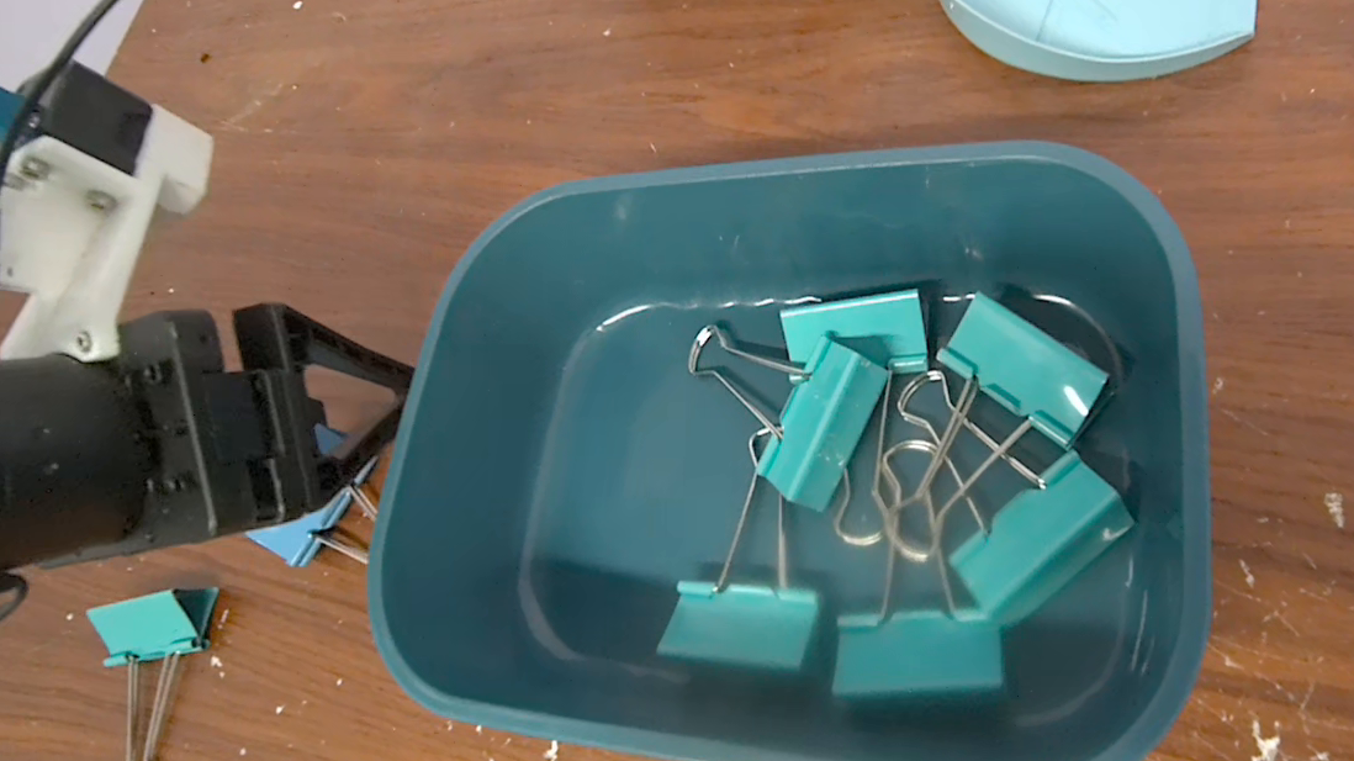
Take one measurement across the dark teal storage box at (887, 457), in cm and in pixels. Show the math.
Actual span: about 25.0 cm
Edge pixels: (414, 380), (1210, 510)
Span in pixels = sqrt((1210 - 414)^2 + (510 - 380)^2) = 807 px
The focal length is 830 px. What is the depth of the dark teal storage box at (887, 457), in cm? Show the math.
Depth = focal length * actual span / span in pixels = 830 * 25.0 / 807 = 25.7 cm
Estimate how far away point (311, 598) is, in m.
0.357
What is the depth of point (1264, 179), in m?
0.288
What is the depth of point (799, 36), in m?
0.378
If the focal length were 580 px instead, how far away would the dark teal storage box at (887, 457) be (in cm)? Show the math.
Depth = focal length * actual span / span in pixels = 580 * 25.0 / 807 = 18.0 cm
